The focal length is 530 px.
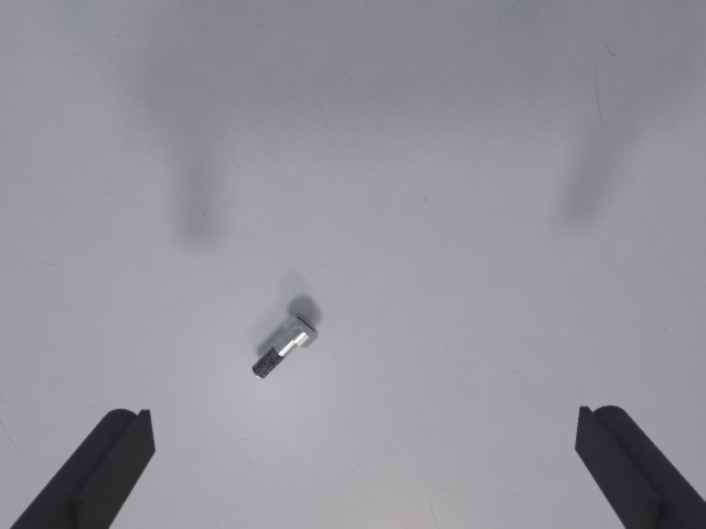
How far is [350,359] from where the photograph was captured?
0.609 ft

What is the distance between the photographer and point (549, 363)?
189 millimetres

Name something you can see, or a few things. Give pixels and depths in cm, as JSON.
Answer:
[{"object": "bolt", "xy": [286, 343], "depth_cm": 17.3}]

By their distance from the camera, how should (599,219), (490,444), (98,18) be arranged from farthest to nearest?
(490,444), (599,219), (98,18)

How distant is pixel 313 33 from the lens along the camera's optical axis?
0.152 meters

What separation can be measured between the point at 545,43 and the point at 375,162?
6.0 cm

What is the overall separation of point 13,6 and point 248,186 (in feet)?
0.264

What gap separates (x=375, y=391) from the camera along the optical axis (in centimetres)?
19.0

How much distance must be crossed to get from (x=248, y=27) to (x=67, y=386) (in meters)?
0.135

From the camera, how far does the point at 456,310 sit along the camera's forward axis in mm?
181

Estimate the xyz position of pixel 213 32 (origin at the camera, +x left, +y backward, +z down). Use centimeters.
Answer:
(4.0, -15.2, -6.7)

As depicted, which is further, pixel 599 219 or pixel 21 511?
pixel 21 511

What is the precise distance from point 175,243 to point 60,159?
42 millimetres

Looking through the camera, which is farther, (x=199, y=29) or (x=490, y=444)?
(x=490, y=444)

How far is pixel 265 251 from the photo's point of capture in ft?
0.565

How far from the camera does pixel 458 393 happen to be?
19.1 centimetres

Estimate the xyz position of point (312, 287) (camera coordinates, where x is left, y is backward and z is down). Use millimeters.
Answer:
(13, -177, 8)

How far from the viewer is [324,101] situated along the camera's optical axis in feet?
0.520
